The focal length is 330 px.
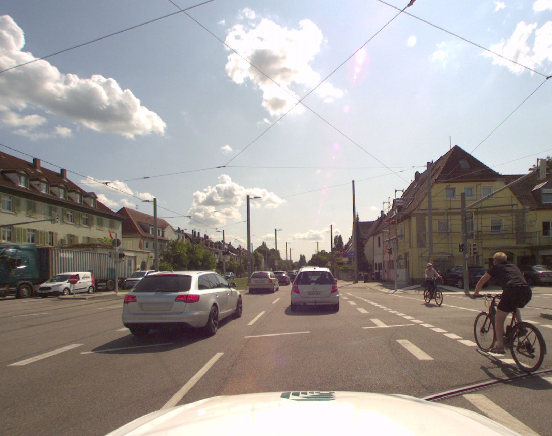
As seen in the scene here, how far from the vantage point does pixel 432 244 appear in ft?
91.3

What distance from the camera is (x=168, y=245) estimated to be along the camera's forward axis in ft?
219

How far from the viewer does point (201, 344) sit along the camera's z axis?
6.28 m

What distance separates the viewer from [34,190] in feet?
132

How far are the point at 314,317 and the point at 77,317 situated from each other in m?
8.01

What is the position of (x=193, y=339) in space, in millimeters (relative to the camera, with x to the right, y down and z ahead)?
(-1698, 2493, 6739)

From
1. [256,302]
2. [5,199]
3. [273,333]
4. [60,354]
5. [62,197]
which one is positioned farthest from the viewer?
[62,197]

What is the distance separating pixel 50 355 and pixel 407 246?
1142 inches

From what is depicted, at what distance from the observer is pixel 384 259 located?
33.4 meters

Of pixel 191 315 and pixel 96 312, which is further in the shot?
pixel 96 312

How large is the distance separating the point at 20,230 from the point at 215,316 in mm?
38014

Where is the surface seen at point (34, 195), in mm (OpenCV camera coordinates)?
(-25754, -2061, 38676)

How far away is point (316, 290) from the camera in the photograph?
1097 centimetres

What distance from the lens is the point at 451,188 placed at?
2732 cm

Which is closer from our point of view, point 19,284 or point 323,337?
point 323,337

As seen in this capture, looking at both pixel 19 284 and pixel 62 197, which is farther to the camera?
pixel 62 197

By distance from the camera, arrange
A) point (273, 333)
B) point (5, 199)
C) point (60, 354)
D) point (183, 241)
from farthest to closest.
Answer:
point (183, 241) > point (5, 199) > point (273, 333) > point (60, 354)

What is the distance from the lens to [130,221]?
63006 mm

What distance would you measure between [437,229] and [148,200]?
27247 millimetres

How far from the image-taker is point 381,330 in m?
7.14

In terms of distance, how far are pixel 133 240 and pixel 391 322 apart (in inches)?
2332

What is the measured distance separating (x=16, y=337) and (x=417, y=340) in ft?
29.2

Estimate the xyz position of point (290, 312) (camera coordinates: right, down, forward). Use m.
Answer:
(0.51, 3.14, 10.80)
